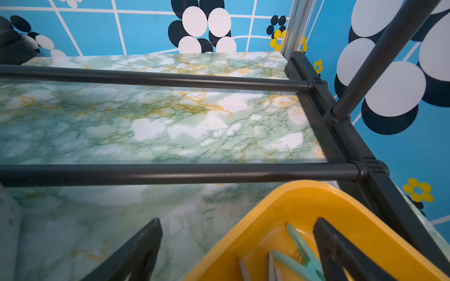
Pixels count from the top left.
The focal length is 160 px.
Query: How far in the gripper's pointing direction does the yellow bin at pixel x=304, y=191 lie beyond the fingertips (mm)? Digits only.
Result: 34
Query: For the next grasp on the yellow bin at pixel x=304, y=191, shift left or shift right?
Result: right
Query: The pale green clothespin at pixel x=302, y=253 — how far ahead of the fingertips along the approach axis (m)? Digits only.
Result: 0.024
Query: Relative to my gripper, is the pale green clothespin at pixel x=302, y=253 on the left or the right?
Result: right
